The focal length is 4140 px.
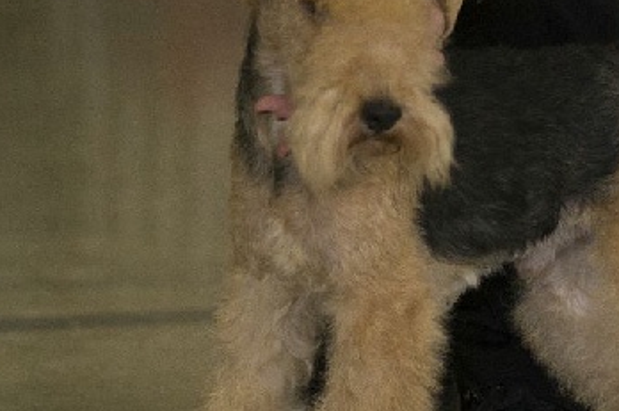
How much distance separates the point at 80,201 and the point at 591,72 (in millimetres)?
3847

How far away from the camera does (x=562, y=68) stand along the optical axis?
5.11m

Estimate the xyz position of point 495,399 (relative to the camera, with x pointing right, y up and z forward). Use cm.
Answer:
(25, -26, 555)

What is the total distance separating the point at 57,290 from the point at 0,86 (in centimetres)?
386

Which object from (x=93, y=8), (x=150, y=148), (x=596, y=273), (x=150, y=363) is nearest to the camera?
(x=596, y=273)

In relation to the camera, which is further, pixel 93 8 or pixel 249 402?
pixel 93 8

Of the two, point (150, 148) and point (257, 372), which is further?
point (150, 148)

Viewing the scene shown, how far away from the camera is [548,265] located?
5298mm

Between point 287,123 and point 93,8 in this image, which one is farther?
point 93,8

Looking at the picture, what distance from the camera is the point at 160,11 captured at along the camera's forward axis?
14062mm

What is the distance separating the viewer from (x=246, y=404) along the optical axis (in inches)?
196

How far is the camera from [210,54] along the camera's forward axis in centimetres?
1252

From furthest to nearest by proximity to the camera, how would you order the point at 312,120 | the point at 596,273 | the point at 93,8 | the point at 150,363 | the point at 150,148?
the point at 93,8, the point at 150,148, the point at 150,363, the point at 596,273, the point at 312,120

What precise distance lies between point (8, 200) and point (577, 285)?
377 cm

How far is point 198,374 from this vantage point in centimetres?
659

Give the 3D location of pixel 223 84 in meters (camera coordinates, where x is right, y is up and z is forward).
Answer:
(-0.24, 0.34, 11.53)

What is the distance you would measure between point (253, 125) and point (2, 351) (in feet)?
6.71

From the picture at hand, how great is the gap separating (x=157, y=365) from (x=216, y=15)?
7.34 meters

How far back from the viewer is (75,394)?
20.9 ft

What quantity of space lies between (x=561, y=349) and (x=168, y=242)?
118 inches

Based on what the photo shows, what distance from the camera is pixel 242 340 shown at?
495 centimetres

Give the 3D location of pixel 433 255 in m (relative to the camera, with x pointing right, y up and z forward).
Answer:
(0.15, -0.06, 4.94)

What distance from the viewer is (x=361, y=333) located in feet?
15.6
